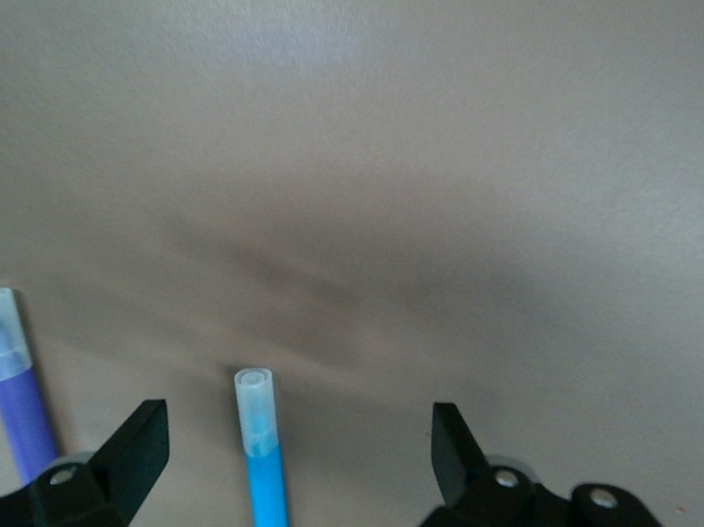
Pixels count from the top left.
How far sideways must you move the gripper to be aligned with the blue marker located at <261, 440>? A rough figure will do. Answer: Left 2 centimeters.
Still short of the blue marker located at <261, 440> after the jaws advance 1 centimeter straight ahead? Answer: Yep.
